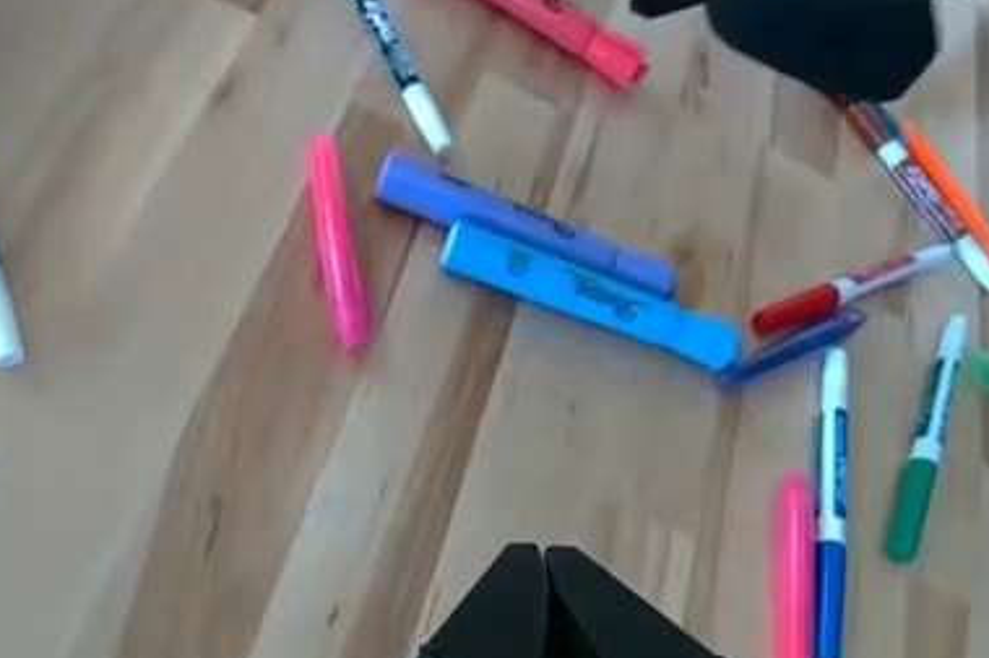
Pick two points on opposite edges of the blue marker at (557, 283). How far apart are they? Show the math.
Real size ~ 12.0 cm
Edge pixels: (445, 241), (737, 352)
Size in the image = sqrt((737 - 445)**2 + (352 - 241)**2) = 312 px
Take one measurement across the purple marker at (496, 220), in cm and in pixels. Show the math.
Real size ~ 11.8 cm
Edge pixels: (382, 174), (672, 291)
Size in the image = sqrt((672 - 382)**2 + (291 - 174)**2) = 313 px
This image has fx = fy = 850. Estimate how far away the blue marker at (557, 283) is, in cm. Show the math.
Distance from the camera = focal length * real size / size in the image = 850 * 12.0 / 312 = 32.7 cm
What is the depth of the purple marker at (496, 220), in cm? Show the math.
Distance from the camera = focal length * real size / size in the image = 850 * 11.8 / 313 = 32.0 cm
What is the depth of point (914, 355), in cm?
38.0
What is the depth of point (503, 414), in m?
0.296
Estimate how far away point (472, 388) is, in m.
0.296
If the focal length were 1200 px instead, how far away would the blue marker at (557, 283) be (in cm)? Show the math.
Distance from the camera = focal length * real size / size in the image = 1200 * 12.0 / 312 = 46.2 cm
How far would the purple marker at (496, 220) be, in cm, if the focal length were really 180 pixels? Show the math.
Distance from the camera = focal length * real size / size in the image = 180 * 11.8 / 313 = 6.8 cm
